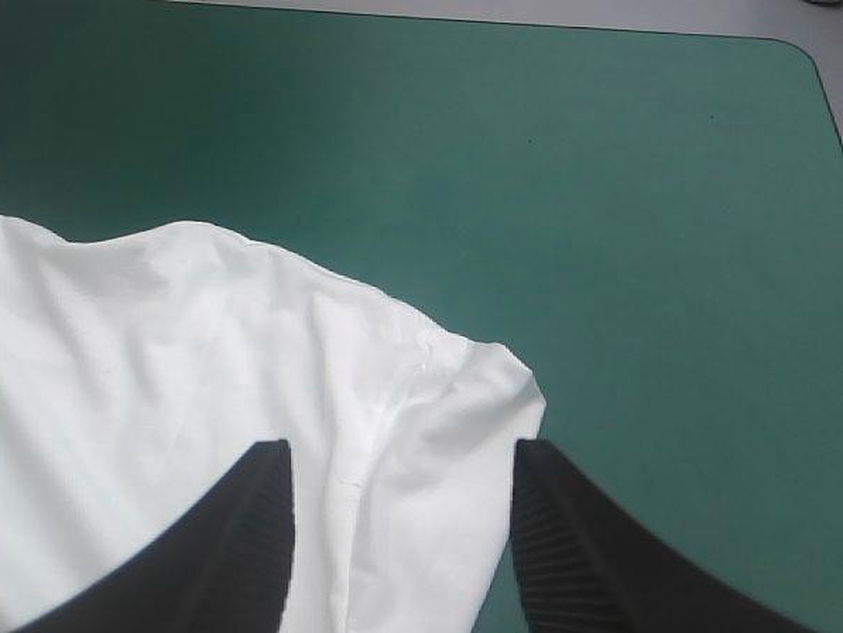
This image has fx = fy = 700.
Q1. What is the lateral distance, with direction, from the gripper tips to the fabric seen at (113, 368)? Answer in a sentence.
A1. The side offset from the fingertips to the fabric seen at (113, 368) works out to 16.2 cm to the left.

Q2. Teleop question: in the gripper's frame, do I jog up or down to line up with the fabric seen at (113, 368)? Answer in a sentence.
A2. In the tool frame, the vertical direction toward the fabric seen at (113, 368) is down.

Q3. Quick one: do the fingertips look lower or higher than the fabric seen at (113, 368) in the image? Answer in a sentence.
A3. In the image, the fingertips appear lower than the fabric seen at (113, 368).

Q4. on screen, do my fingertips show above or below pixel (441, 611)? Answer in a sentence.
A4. The fingertips appear above pixel (441, 611) in the photo.

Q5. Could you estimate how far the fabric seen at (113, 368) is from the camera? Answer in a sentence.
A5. In camera coordinates, the fabric seen at (113, 368) has a depth of 40.6 cm.

